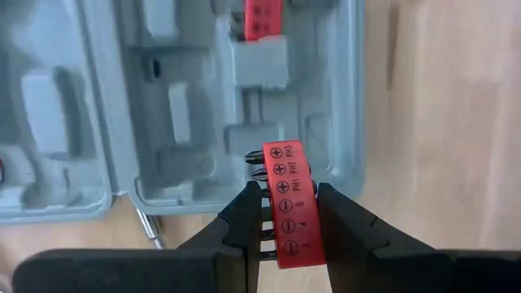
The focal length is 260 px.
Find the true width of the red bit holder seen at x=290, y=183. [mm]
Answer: 16 mm.
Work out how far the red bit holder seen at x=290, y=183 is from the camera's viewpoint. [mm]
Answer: 99 mm.
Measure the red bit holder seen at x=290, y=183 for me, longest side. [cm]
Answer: 4.6 cm.
